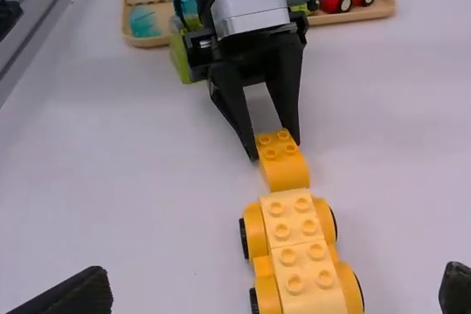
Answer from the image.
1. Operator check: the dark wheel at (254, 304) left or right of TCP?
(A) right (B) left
B
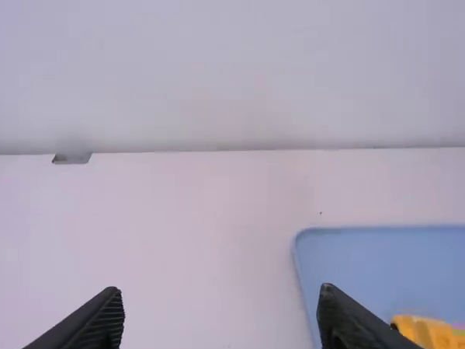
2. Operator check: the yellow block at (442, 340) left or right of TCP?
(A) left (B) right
B
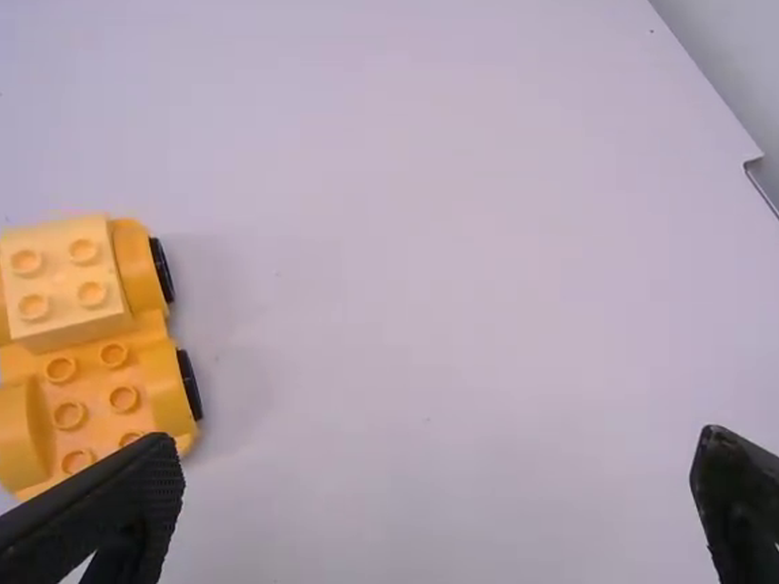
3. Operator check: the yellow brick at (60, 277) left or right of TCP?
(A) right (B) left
B
